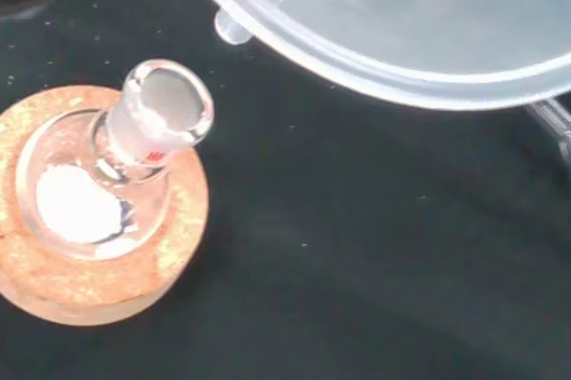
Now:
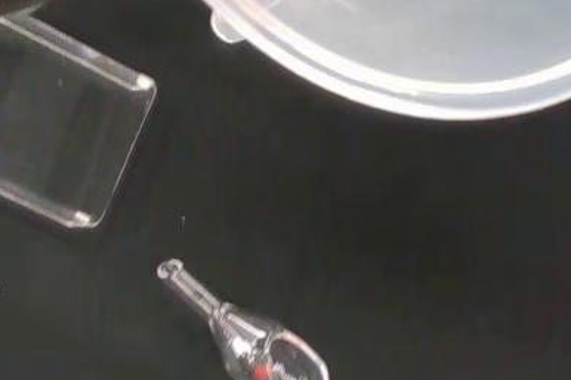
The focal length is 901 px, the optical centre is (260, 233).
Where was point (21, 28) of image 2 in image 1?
out of view
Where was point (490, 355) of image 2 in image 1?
out of view
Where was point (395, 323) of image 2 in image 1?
out of view
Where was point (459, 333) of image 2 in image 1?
out of view
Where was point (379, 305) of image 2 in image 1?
out of view
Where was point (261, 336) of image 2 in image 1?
out of view
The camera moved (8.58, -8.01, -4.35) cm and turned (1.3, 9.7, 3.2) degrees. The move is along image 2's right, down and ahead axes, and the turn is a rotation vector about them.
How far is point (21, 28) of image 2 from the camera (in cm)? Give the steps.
In image 1: out of view, so can't triangulate
Depth by eye ~ 48.0 cm
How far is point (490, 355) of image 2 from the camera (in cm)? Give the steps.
In image 1: out of view, so can't triangulate
Depth by eye ~ 53.0 cm
